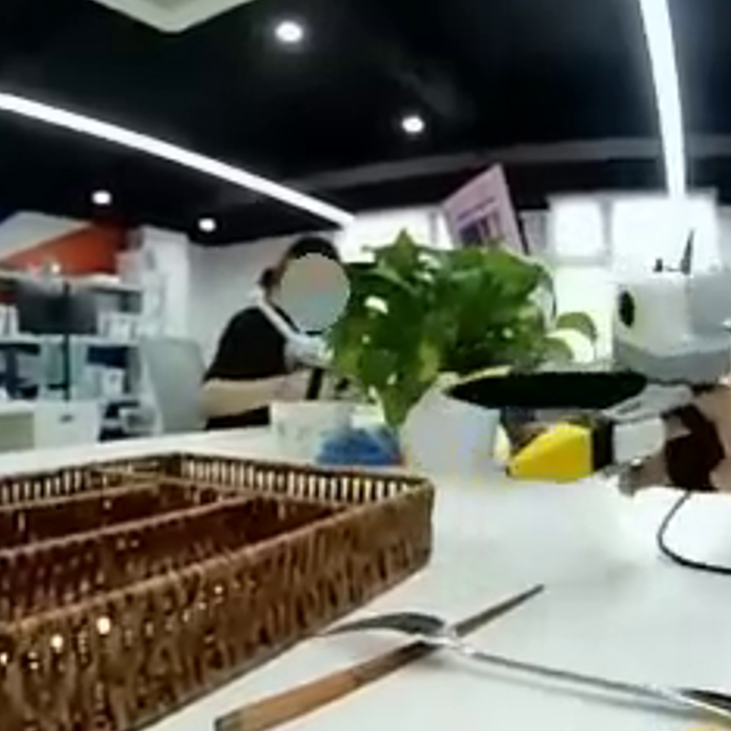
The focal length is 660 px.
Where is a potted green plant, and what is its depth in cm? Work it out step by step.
Pixel: (432, 320)
Opposite edges: (375, 402), (532, 264)
Apparent size = sqrt((532 - 375)**2 + (402 - 264)**2) = 209 px
True size ~ 26.3 cm
Depth = focal length * true size / apparent size = 660 * 26.3 / 209 = 83.1 cm
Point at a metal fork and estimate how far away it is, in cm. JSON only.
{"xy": [716, 704], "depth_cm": 18.2}
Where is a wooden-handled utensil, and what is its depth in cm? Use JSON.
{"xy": [288, 704], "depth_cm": 21.1}
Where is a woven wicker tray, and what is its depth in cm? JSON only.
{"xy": [57, 585], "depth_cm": 27.8}
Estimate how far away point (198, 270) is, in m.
5.80
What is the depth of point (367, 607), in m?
0.33
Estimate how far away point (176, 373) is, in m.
1.95
